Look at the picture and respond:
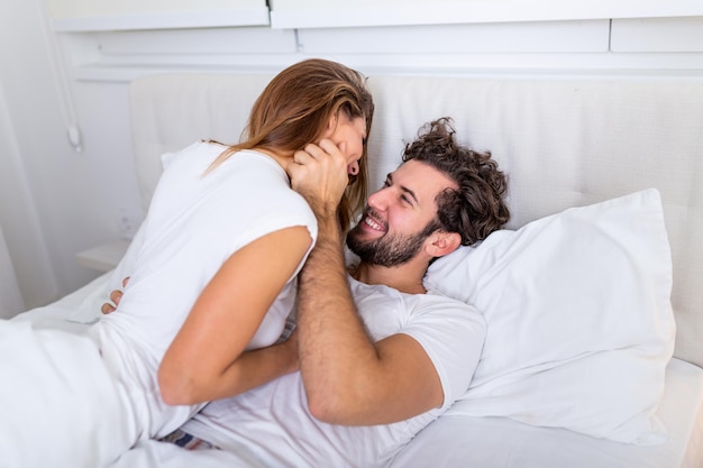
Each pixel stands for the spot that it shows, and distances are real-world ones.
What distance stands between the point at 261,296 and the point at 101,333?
1.12ft

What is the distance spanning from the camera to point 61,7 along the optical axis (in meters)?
2.38

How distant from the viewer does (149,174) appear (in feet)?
6.80

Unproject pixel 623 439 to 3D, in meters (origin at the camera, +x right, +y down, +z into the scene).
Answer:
(0.50, 0.38, 1.19)

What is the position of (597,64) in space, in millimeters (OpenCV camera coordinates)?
(592, -407, 1552)

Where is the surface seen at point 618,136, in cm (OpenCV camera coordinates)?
(55, -20, 132)

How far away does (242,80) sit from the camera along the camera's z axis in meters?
1.84

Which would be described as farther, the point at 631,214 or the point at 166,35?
the point at 166,35

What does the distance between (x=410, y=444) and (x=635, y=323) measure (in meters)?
0.49

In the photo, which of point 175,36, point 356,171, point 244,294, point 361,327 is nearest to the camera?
point 244,294

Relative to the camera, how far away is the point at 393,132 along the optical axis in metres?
1.60

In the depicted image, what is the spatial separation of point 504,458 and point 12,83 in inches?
87.9

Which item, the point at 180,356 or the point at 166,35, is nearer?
the point at 180,356

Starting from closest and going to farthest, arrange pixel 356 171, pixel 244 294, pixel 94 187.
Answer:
pixel 244 294 < pixel 356 171 < pixel 94 187

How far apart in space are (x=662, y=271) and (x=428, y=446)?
553 millimetres

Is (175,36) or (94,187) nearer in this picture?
(175,36)

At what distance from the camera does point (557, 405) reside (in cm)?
125

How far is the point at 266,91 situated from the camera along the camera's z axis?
135cm

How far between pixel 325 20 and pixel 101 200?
1.46 m

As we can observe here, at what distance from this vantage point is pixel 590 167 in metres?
1.37

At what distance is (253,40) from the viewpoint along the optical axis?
211cm

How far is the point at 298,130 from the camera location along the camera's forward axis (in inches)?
50.5

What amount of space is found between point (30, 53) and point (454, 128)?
181 centimetres
